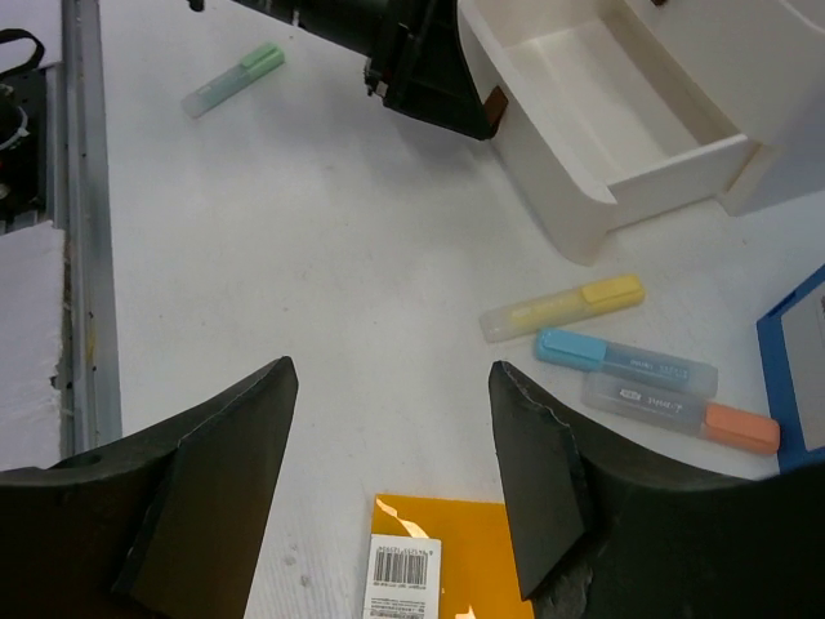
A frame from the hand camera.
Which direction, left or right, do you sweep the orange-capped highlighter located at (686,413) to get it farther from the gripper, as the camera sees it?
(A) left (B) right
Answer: (B) right
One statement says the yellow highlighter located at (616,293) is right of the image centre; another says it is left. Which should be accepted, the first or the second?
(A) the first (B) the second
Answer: (A) the first
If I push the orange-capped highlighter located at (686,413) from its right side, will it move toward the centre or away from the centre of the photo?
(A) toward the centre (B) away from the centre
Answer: (A) toward the centre
